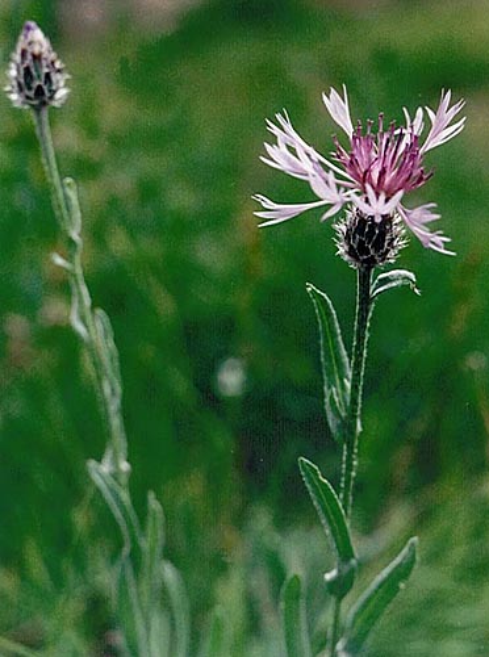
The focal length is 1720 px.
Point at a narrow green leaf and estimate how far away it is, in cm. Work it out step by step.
Position in the image: (331, 362)
Endpoints: (322, 292), (341, 439)
Size in pixels = sqrt((341 - 322)**2 + (439 - 292)**2) = 148 px
True size ~ 3.1 cm
Depth = focal length * true size / size in pixels = 1720 * 3.1 / 148 = 36.0 cm
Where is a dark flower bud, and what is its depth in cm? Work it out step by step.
Position in the image: (36, 71)
Endpoints: (28, 21), (40, 108)
Size in pixels = sqrt((40 - 28)**2 + (108 - 21)**2) = 88 px
True size ~ 1.9 cm
Depth = focal length * true size / size in pixels = 1720 * 1.9 / 88 = 37.1 cm
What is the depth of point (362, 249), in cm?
32.1
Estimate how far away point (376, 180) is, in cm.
32.6
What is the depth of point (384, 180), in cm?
32.7
